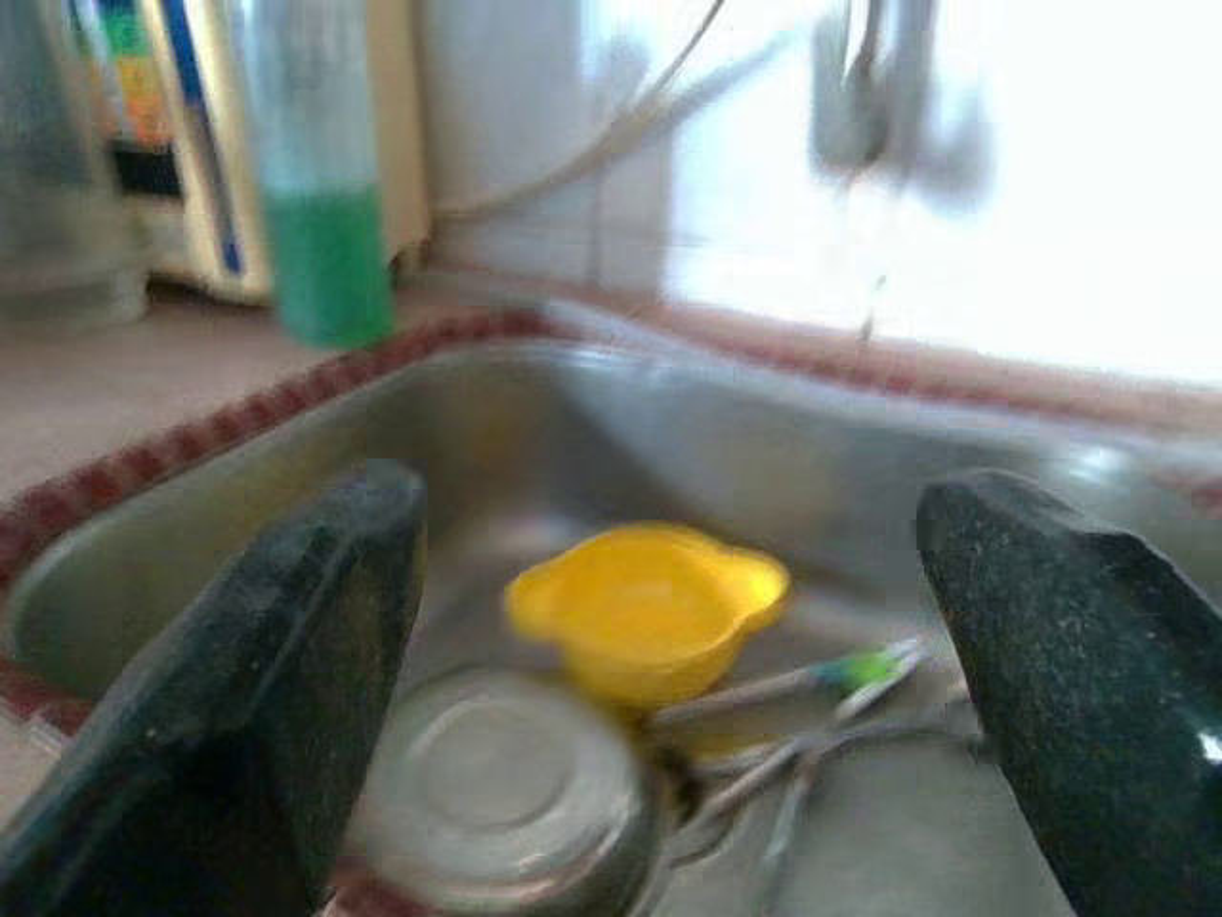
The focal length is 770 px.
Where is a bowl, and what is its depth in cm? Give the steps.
Location: (646, 604)
Edges: (584, 538), (727, 671)
Span in pixels = √((727 − 584)² + (671 − 538)²) = 195 px
Actual span ≈ 10.1 cm
Depth = focal length × actual span ÷ span in pixels = 770 × 10.1 ÷ 195 = 39.9 cm
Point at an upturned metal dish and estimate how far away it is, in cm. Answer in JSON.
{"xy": [506, 810], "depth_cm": 31.3}
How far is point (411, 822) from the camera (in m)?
0.309
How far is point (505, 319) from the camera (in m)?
0.456
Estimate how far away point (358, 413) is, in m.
0.392
